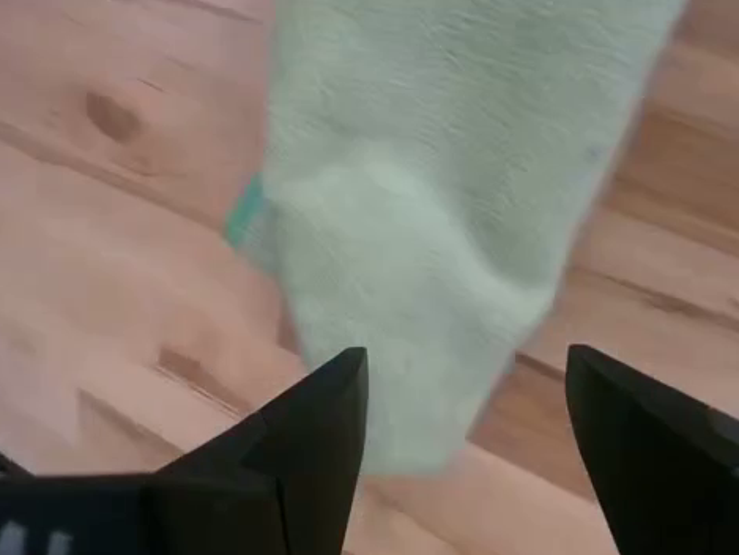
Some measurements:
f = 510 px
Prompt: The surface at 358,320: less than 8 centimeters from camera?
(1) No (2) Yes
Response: (1)

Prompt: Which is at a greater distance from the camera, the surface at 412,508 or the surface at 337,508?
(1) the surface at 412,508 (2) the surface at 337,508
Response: (1)

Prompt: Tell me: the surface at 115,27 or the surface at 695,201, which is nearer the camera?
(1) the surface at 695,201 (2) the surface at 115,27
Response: (1)

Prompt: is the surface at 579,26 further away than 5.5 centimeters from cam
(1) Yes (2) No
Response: (1)

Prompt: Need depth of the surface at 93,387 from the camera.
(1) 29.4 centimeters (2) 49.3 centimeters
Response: (1)

